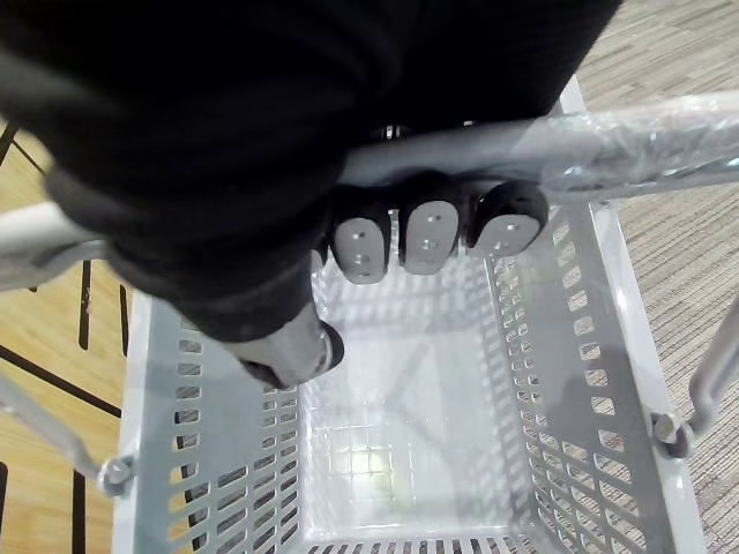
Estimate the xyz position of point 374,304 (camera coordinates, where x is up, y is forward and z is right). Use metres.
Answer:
(-0.015, 0.364, 0.014)

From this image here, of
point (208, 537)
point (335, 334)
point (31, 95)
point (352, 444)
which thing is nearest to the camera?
point (31, 95)

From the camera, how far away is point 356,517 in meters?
0.31

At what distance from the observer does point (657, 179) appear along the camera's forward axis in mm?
86

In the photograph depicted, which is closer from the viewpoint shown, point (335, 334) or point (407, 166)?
point (407, 166)

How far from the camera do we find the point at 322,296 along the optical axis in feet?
1.21

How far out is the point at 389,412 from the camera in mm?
336

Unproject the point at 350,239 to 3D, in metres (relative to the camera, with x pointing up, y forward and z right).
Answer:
(0.013, 0.088, -0.003)

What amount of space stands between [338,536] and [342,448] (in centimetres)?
7.1

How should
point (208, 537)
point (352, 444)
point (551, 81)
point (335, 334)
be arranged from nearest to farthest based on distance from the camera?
point (551, 81) < point (335, 334) < point (208, 537) < point (352, 444)

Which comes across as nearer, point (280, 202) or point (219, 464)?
point (280, 202)

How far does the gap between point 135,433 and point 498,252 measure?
0.569 ft

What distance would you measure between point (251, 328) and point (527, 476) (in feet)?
1.06

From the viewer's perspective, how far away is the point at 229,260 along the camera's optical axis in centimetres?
6.5

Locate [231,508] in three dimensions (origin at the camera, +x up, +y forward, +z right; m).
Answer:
(-0.137, 0.218, -0.081)

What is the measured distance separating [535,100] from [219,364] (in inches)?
8.32

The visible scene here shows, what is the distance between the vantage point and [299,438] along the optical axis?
320 mm

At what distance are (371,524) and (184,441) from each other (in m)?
0.20

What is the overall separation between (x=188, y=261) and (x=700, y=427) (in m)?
0.18

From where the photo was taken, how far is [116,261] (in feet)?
0.22

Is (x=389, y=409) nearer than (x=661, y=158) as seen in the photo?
No

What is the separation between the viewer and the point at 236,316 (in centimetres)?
7.6

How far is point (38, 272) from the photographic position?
3.48 inches
